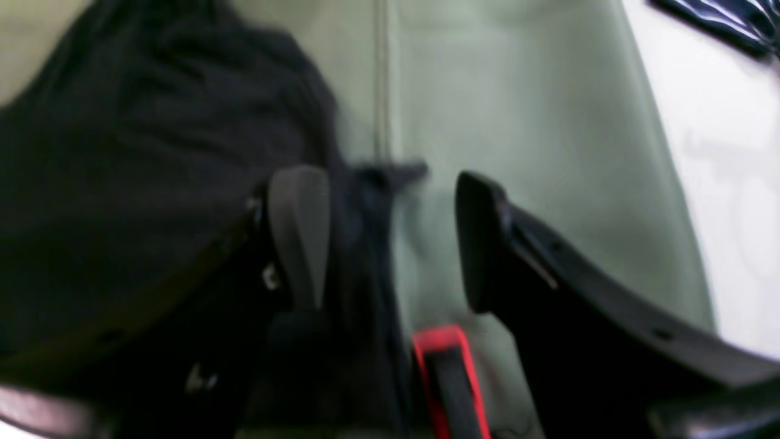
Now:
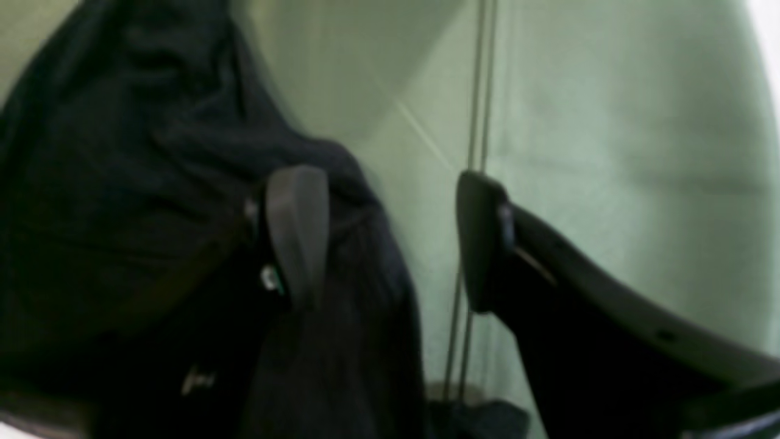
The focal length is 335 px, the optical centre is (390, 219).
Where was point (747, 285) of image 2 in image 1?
[622, 79]
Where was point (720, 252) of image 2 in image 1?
[594, 60]
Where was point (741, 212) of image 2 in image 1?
[604, 30]
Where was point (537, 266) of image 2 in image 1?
on the gripper
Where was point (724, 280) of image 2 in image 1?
[602, 78]
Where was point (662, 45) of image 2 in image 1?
out of view
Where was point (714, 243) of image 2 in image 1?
[587, 55]
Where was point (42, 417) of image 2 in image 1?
on the gripper
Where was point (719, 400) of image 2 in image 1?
on the gripper
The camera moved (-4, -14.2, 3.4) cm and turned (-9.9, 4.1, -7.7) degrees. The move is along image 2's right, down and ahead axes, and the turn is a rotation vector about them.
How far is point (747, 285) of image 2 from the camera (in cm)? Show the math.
Same point in image 1: (622, 79)
Lens distortion: small
Without the rotation = (622, 79) rotated by (9.9, -4.1, 7.7) degrees = (626, 48)
Shift in y = 48 - 285 = -237 px
Pixels from centre = 48 - 219 = -171 px
Depth = (focal length · move down - pixels from centre · move ahead) / shift = (335 · (-14.2) - (-171) · 3.4) / (-237) = (-4757 - (-581.4)) / (-237) = -4175.6 / (-237) = 17.6 cm
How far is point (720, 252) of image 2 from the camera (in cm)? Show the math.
Same point in image 1: (594, 60)
Lens distortion: small
Without the rotation = (594, 60) rotated by (9.9, -4.1, 7.7) degrees = (604, 22)
Shift in y = 22 - 252 = -230 px
Pixels from centre = 22 - 219 = -197 px
Depth = (focal length · move down - pixels from centre · move ahead) / shift = (335 · (-14.2) - (-197) · 3.4) / (-230) = (-4757 - (-669.8)) / (-230) = -4087.2 / (-230) = 17.8 cm
